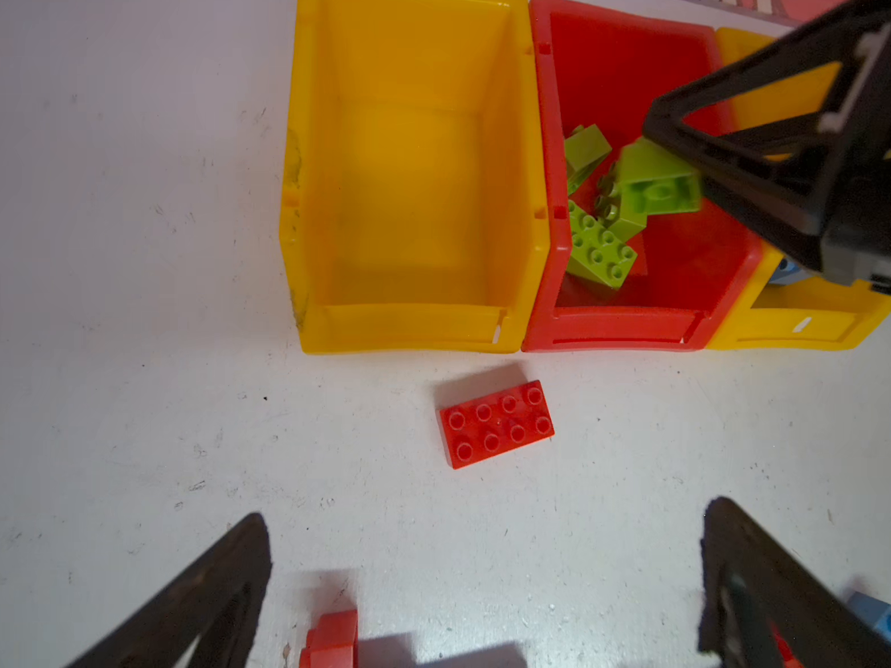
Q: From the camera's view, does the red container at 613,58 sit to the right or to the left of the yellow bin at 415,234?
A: right
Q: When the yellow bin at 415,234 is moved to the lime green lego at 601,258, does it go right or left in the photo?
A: right
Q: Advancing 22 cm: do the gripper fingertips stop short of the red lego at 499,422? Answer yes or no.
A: no
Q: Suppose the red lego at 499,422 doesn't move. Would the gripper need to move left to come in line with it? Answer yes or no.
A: no
